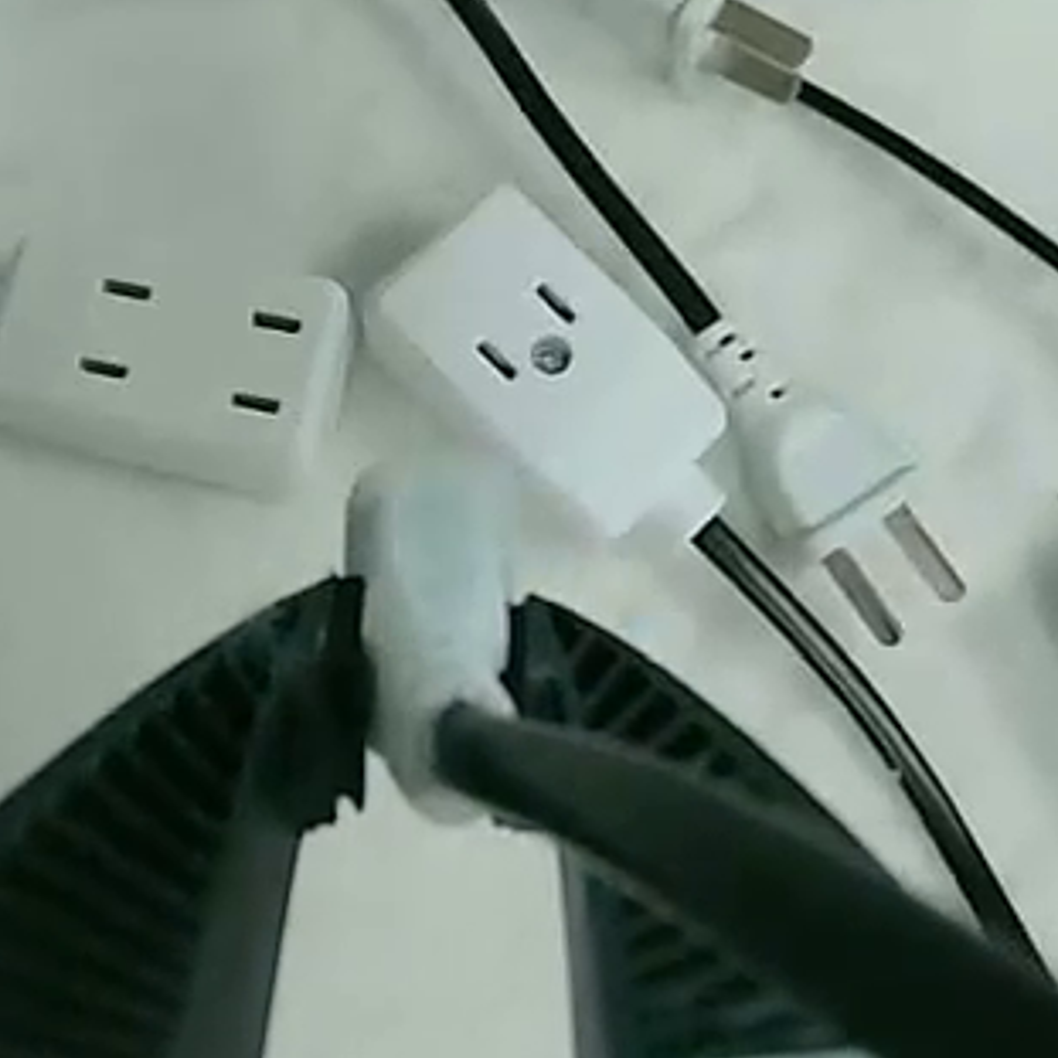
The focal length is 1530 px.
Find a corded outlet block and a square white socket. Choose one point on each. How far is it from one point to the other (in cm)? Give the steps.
Corded outlet block: pixel (141, 345), depth ~ 22.4 cm
Square white socket: pixel (535, 358), depth ~ 21.7 cm
Difference in the image plane ~ 5.7 cm
Depth difference = 22.4 - 21.7 = 0.7 cm
Distance = sqrt(difference in the image plane**2 + depth difference**2) = sqrt(5.7**2 + 0.7**2) = 5.7 cm
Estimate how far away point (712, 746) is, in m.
0.11
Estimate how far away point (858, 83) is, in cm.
25.1
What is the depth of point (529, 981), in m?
0.21
